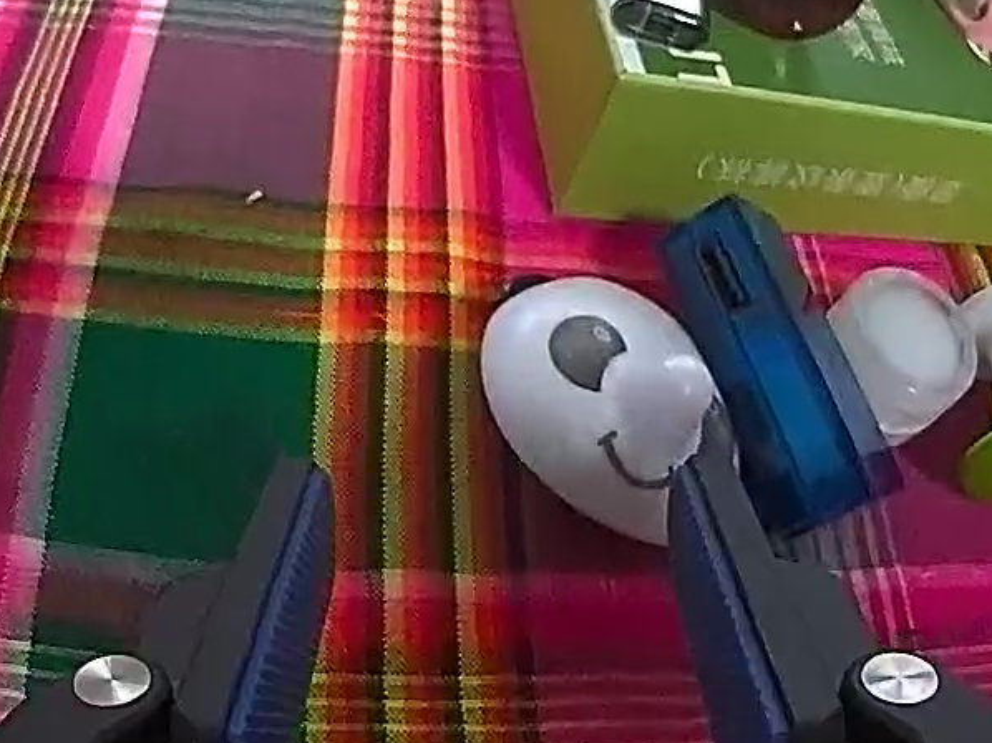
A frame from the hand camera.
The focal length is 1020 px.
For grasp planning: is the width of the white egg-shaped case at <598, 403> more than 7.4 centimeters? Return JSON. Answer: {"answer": false}
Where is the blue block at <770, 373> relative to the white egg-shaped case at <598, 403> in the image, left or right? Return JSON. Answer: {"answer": "right"}
